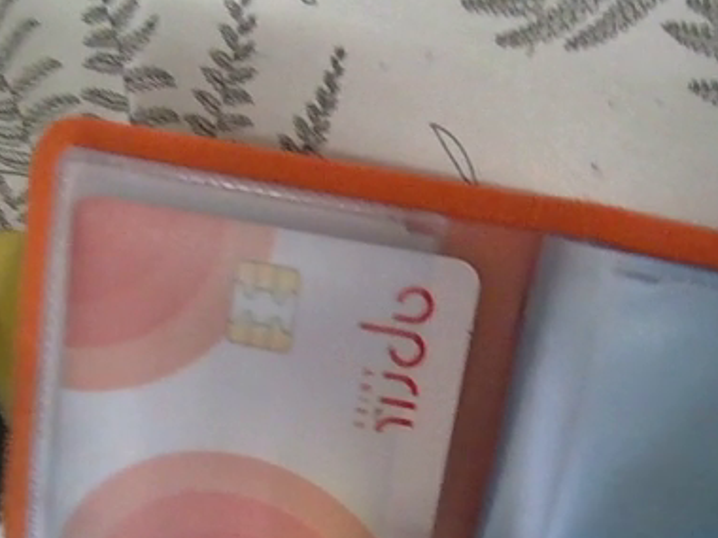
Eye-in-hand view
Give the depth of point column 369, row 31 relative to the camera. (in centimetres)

11.0 cm

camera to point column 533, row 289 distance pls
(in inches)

3.7 in

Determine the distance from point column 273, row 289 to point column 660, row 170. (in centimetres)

5.2 cm

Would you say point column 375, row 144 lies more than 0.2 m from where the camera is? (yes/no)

no

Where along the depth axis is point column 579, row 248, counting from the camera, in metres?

0.092 m

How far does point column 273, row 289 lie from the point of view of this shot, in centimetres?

9.8 cm

